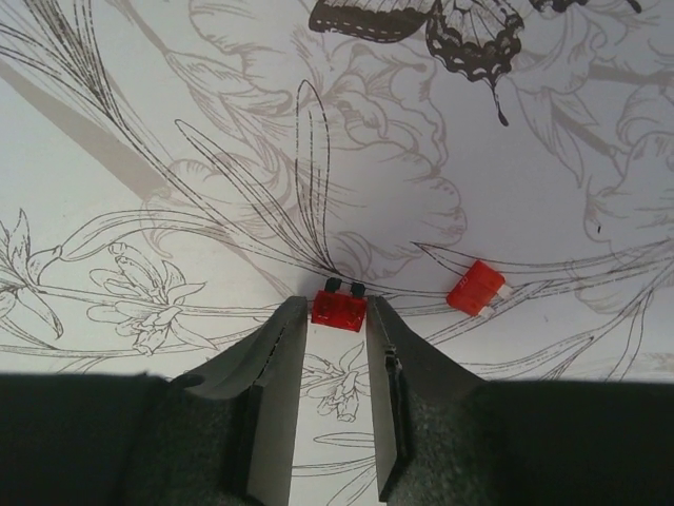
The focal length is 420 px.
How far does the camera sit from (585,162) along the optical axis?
13.2 centimetres

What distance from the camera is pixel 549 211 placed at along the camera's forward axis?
0.454ft

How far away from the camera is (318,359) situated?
162 mm

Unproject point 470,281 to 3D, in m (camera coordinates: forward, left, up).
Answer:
(0.146, -0.046, -0.009)

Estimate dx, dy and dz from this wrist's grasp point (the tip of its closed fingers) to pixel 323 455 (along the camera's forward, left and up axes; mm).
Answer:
(32, 2, -70)

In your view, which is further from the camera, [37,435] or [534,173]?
[534,173]

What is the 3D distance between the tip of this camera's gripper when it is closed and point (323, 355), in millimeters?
24

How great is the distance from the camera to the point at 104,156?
13.2cm

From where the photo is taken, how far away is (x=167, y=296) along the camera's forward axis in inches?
5.96

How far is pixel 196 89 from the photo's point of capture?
0.125m

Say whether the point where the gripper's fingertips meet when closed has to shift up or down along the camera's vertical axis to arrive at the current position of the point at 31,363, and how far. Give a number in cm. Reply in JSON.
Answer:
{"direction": "down", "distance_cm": 2.5}

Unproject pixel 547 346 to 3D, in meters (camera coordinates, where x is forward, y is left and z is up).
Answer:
(0.159, -0.080, -0.035)

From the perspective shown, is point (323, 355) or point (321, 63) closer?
point (321, 63)

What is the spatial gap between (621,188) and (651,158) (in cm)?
1.2

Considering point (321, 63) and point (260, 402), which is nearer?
point (260, 402)

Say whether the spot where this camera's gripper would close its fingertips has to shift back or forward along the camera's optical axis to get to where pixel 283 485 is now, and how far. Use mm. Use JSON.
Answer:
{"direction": "back", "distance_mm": 54}

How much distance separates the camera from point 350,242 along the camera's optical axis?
0.143 m

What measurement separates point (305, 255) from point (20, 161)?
0.321 ft

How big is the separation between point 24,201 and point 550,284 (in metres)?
0.185

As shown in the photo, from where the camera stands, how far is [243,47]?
12.0 cm

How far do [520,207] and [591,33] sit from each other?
2.10 inches

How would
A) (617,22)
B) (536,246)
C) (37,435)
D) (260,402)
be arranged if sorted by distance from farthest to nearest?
(536,246) > (617,22) > (260,402) > (37,435)

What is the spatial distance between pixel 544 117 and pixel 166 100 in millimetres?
117

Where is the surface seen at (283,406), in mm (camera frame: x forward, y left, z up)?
(90, 12, -33)

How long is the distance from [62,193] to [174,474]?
0.428ft

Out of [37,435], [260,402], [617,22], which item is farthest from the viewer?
[617,22]

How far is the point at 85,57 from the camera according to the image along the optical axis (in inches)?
4.79
